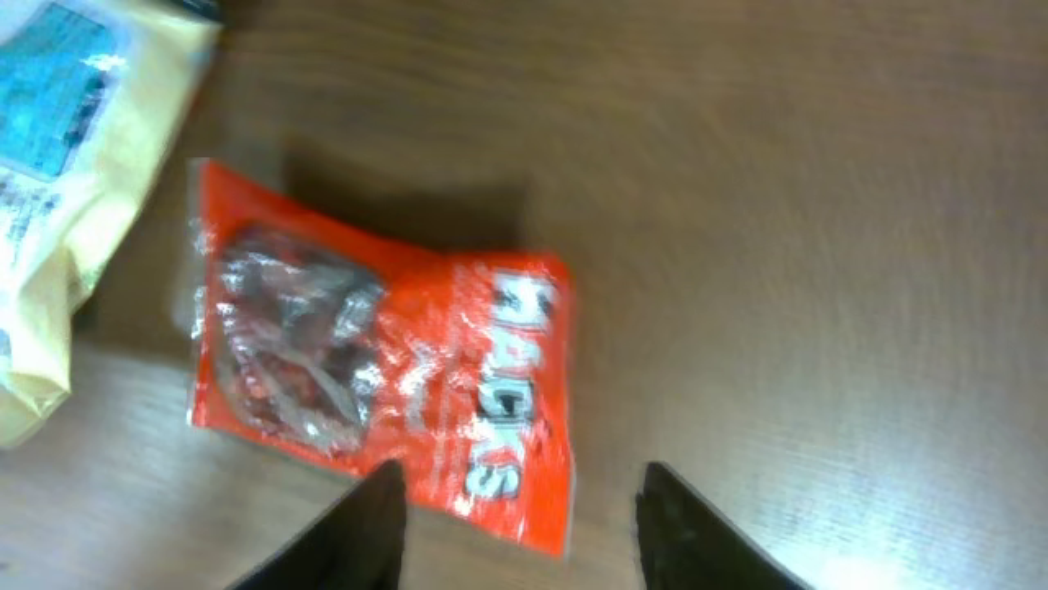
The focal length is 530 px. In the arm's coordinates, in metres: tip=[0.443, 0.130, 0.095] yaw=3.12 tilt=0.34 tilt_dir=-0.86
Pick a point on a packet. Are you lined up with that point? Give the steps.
Packet: at (103, 59)
Where the gripper would land: (585, 343)
Error right in the image ≈ -0.167 m
Error up in the image ≈ 0.098 m
Image right, in the arm's axes = (cos(yaw), sin(yaw)) = (cos(3.12), sin(3.12)) = (-1.000, 0.022)
Image up, in the arm's axes = (-sin(yaw), cos(yaw)) = (-0.022, -1.000)
Move = error right × image right + error up × image up = -0.167 × (-1.000, 0.022) + 0.098 × (-0.022, -1.000) = (0.165, -0.102) m
New position = tip + move = (0.443, 0.130) + (0.165, -0.102) = (0.608, 0.028) m
Distance to move = √(0.165² + (-0.102)²) = 0.194 m
Lined up (within 0.02 m)? 0.194 ≥ 0.02, so no
